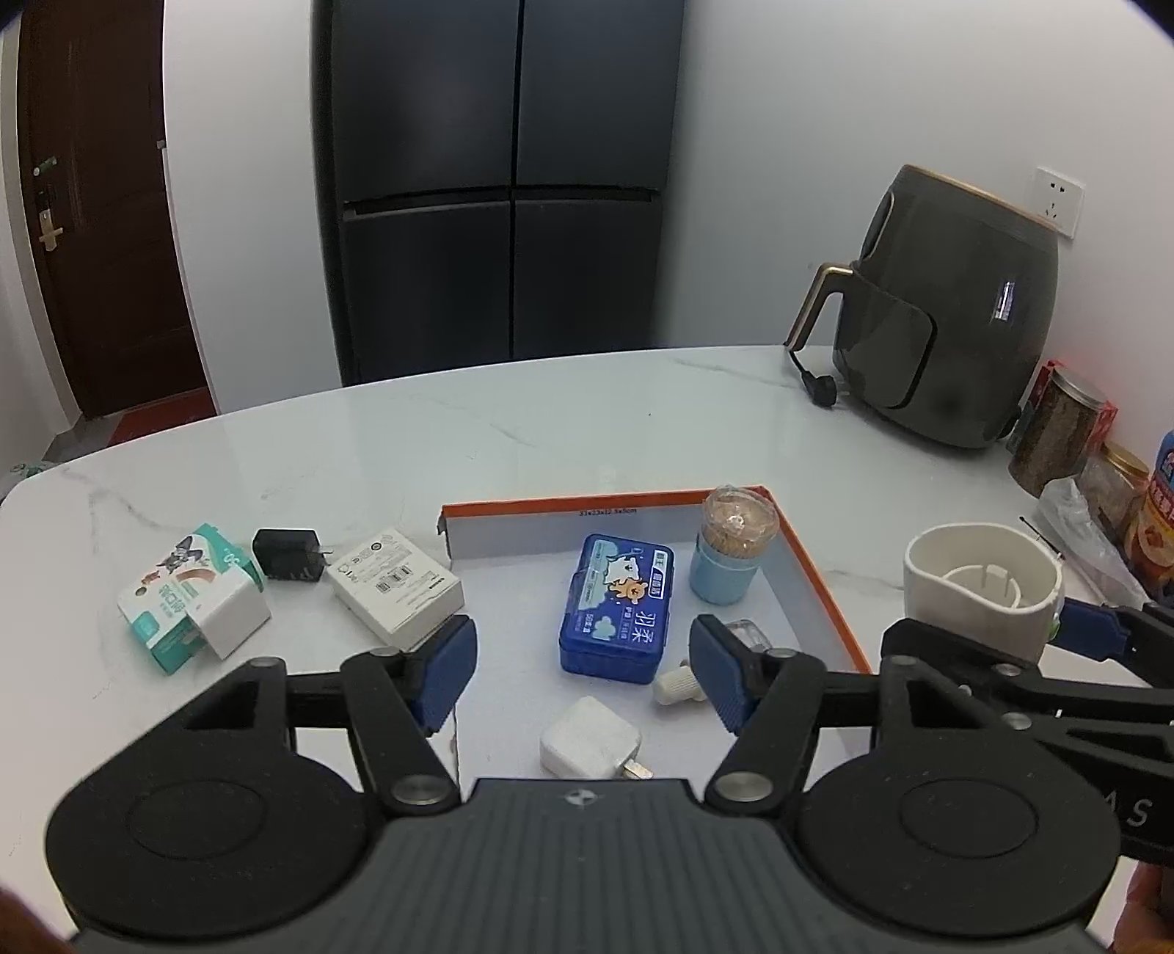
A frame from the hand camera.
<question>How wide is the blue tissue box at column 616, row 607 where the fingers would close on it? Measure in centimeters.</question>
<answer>Roughly 5.7 centimeters.</answer>
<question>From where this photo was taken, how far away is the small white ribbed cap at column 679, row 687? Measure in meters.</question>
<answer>Roughly 0.278 meters.</answer>
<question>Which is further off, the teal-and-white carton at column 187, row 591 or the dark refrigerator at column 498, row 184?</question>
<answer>The dark refrigerator.</answer>
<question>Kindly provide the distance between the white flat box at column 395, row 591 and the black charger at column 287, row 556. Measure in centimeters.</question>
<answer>Roughly 8.6 centimeters.</answer>
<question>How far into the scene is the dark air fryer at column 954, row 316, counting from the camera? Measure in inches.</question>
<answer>Roughly 17.0 inches.</answer>
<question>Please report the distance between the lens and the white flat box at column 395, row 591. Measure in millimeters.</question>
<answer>Roughly 307 millimeters.</answer>
